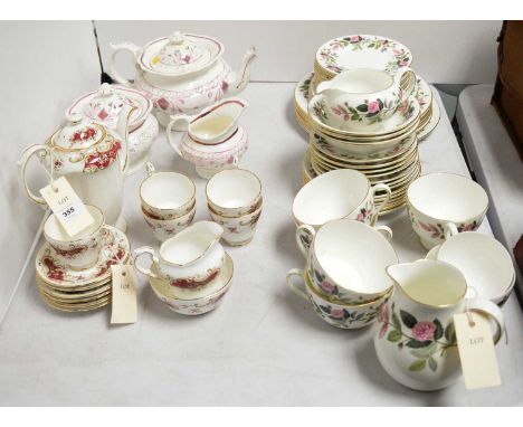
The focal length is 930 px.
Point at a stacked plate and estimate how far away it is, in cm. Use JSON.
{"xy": [82, 281], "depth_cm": 124.6}
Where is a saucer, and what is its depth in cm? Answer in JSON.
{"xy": [372, 130], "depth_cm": 134.0}
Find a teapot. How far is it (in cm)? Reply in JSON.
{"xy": [182, 73], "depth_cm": 152.7}
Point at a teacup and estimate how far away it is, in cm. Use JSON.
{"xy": [336, 307], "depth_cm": 119.2}
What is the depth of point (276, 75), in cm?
178.7
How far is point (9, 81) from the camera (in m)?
1.344
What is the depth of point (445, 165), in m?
1.516
